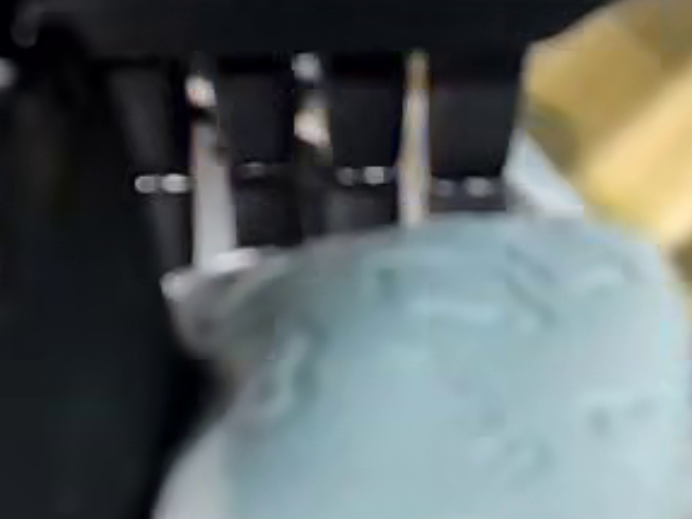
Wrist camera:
the spot at pixel (673, 442) range from camera = 8.5 cm.
depth separation the spot at pixel (73, 225) to the spot at pixel (440, 315) = 2.7 cm.
the spot at pixel (201, 399) range from camera = 8.0 cm.
farther from viewpoint the spot at pixel (500, 124) vs the spot at pixel (372, 278) = The spot at pixel (500, 124).
the spot at pixel (370, 30) distance from lens = 6.5 cm.
3D distance between the spot at pixel (673, 442) and the spot at pixel (440, 315) = 3.0 cm.
the spot at pixel (73, 225) / the spot at pixel (500, 124) distance = 8.5 cm.
